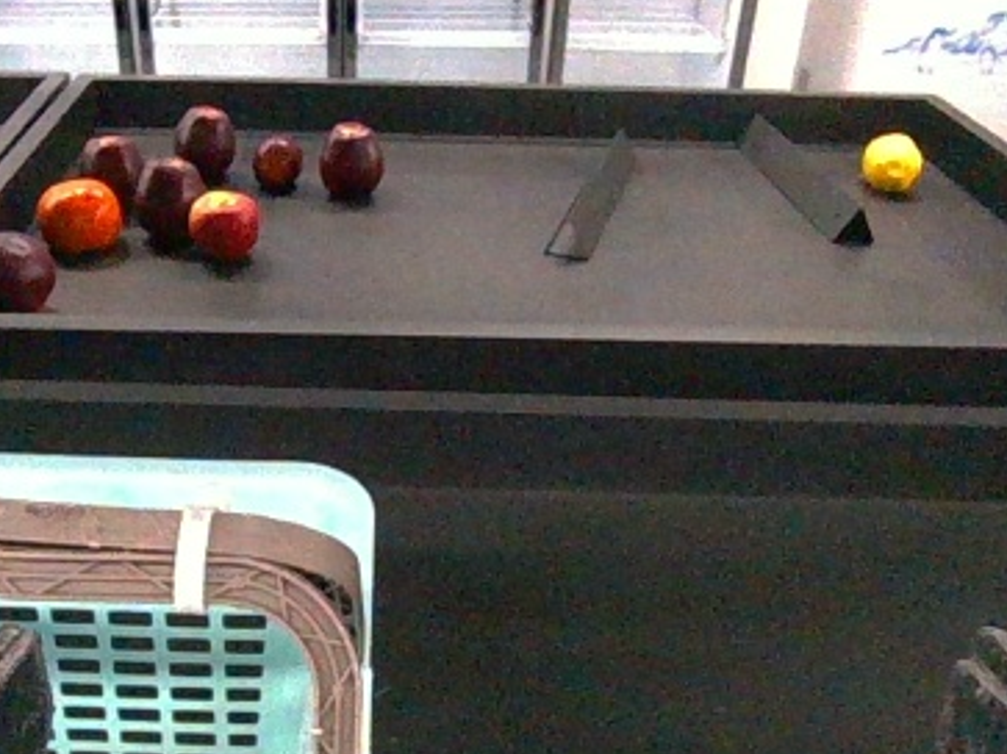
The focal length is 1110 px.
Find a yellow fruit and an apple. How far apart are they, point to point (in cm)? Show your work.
Yellow fruit: at (894, 162), depth ≈ 134.5 cm
Apple: at (350, 164), depth ≈ 129.4 cm
Offset across the image ≈ 66.2 cm
Depth offset = 134.5 − 129.4 = 5.1 cm
Distance = √(offset across the image² + depth offset²) = √(66.2² + 5.1²) = 66.4 cm
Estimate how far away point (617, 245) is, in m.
1.23
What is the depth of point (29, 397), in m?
0.79
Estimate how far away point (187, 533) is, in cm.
29.2
